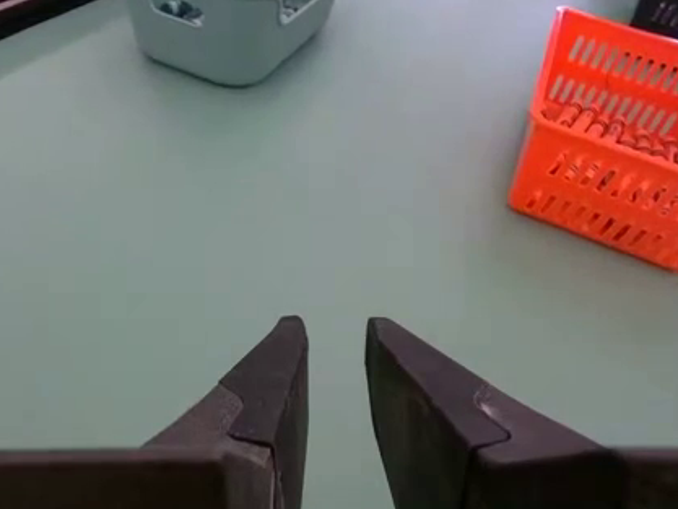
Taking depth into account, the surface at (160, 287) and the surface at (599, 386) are 19.0cm apart.
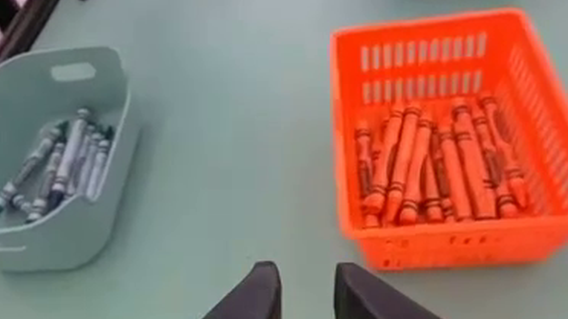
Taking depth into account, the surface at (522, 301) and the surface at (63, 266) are 26.0cm apart.
